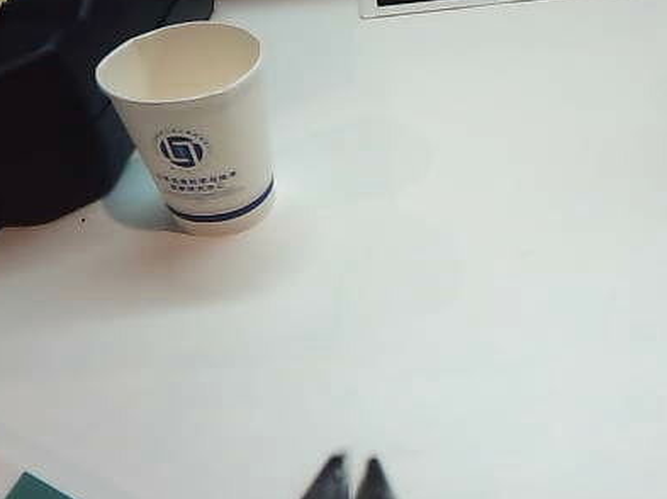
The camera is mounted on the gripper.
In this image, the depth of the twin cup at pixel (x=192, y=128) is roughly 33 centimetres.
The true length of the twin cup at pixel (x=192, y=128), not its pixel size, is 10 centimetres.
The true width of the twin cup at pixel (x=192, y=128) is 6 centimetres.
